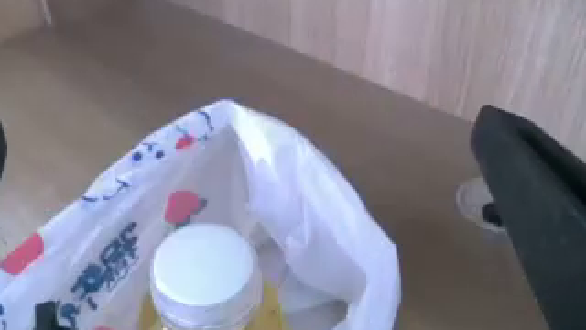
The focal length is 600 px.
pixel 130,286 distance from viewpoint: 0.362 metres
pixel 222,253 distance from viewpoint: 0.200 metres
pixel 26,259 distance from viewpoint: 0.301 metres
